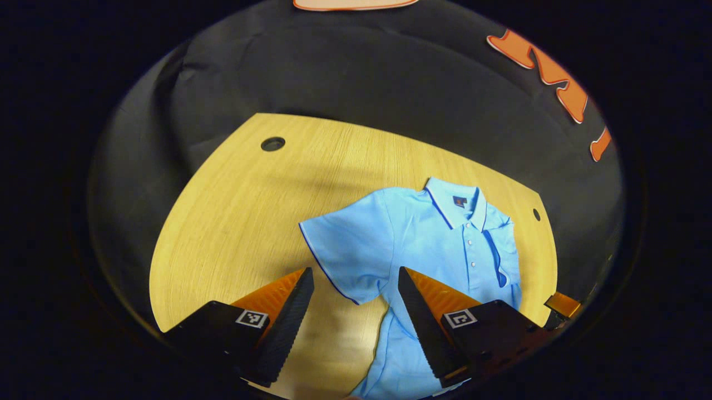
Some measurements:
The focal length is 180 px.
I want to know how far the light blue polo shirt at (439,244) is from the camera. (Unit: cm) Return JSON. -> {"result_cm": 27.5}
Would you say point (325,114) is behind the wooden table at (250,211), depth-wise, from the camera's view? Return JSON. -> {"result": true}
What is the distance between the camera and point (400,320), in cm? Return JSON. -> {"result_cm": 19.4}
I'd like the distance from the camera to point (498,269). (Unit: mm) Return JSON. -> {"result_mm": 252}
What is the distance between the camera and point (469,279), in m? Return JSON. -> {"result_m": 0.244}
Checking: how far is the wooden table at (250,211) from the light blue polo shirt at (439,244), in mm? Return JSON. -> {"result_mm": 329}
